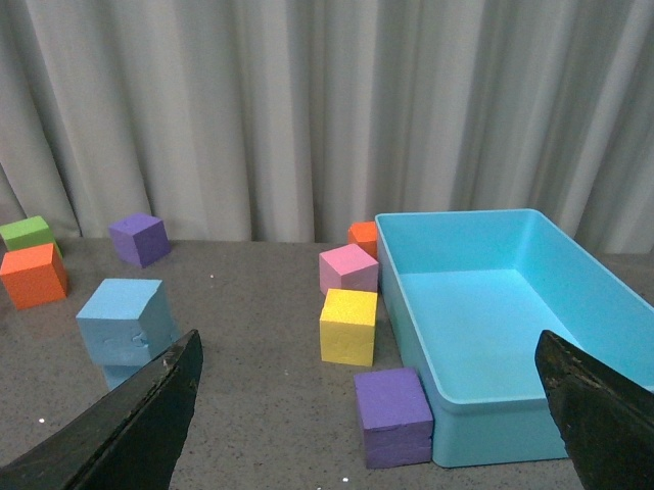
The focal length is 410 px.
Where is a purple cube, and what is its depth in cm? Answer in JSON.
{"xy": [395, 421], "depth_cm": 33.6}
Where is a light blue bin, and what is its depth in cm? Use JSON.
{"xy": [475, 281], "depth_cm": 60.6}
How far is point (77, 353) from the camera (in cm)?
48.9
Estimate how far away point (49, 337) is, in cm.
51.2
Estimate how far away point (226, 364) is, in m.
0.470
